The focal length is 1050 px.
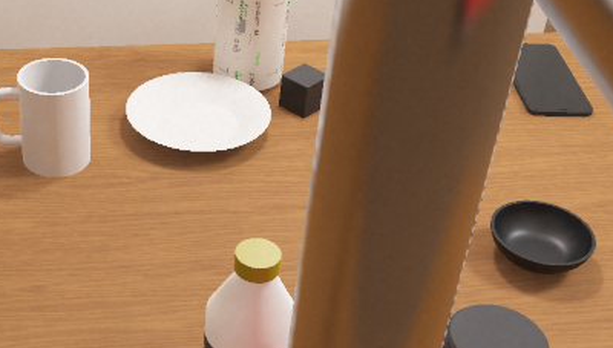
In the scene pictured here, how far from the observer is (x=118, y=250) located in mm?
932

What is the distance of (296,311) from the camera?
0.516 meters

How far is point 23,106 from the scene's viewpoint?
0.972 meters

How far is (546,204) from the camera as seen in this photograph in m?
1.009

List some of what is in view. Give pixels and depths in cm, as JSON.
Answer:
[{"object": "jar", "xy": [252, 14], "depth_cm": 110.6}, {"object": "bowl", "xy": [541, 236], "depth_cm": 100.8}, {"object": "plate", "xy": [198, 111], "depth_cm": 112.2}, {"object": "block", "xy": [302, 91], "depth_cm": 112.2}]

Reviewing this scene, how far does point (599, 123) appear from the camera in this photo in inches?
46.83

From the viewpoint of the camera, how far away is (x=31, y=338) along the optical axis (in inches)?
32.79

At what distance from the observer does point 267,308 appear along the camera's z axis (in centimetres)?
68.7
